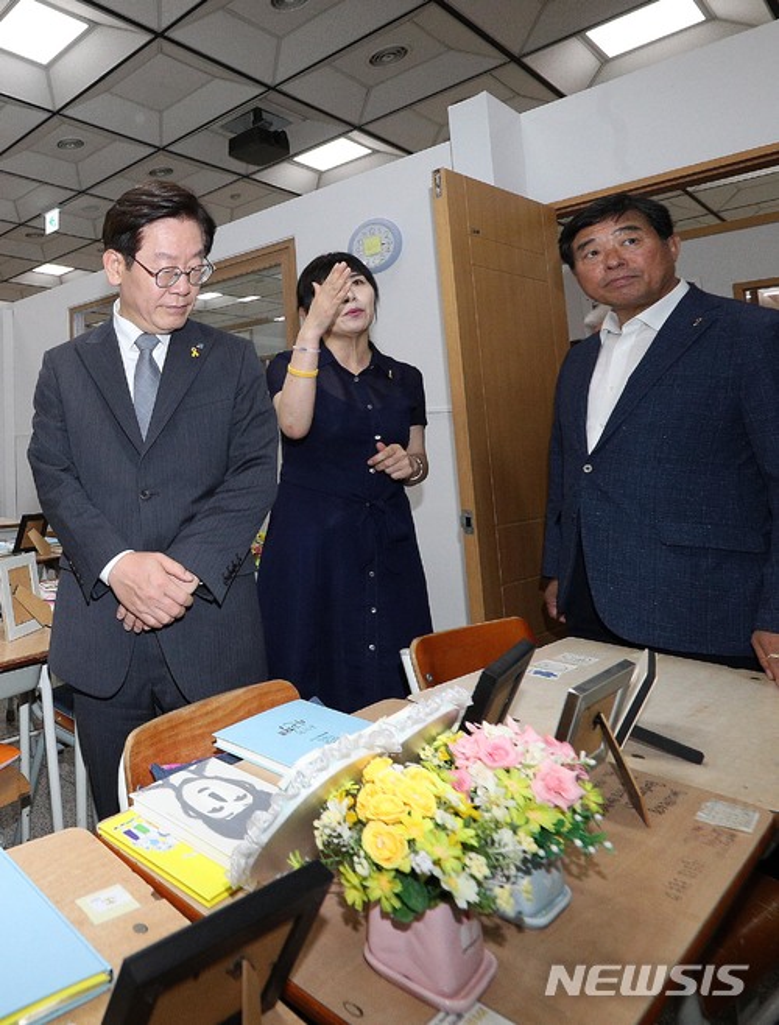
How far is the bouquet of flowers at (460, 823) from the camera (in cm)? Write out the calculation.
Endpoints: (313, 830), (604, 832)
Actual size: about 27.1 cm
Apparent size = sqrt((604 - 313)^2 + (832 - 830)^2) = 291 px
Focal length: about 670 px
Distance = focal length * actual size / apparent size = 670 * 27.1 / 291 = 62.4 cm
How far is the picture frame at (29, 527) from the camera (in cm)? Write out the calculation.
Endpoints: (29, 514), (29, 551)
Actual size: about 20.7 cm
Apparent size = 551 - 514 = 37 px
Distance = focal length * actual size / apparent size = 670 * 20.7 / 37 = 374.8 cm
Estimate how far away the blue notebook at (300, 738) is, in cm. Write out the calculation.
Endpoints: (214, 737), (370, 722)
Actual size: about 27.7 cm
Apparent size = sqrt((370 - 214)^2 + (737 - 722)^2) = 157 px
Distance = focal length * actual size / apparent size = 670 * 27.7 / 157 = 118.2 cm
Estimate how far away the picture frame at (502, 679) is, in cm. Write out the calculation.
Endpoints: (530, 641), (461, 727)
Actual size: about 13.9 cm
Apparent size = sqrt((530 - 461)^2 + (727 - 641)^2) = 110 px
Distance = focal length * actual size / apparent size = 670 * 13.9 / 110 = 84.7 cm
